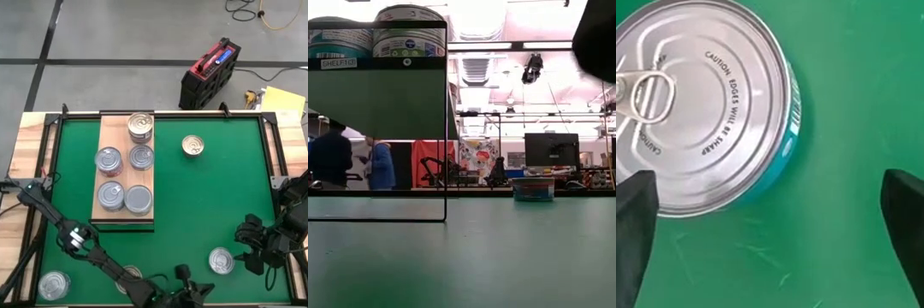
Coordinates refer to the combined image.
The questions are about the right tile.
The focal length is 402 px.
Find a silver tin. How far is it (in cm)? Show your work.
Pixel: (687, 100)
Opposite edges: (646, 5), (727, 205)
Span in pixels = √((727 - 646)² + (205 - 5)²) = 216 px
True span ≈ 8.9 cm
Distance from the camera = focal length · true span / span in pixels = 402 · 8.9 / 216 = 16.6 cm
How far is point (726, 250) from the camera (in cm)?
17.2
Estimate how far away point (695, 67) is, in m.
0.159
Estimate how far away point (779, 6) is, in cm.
18.3
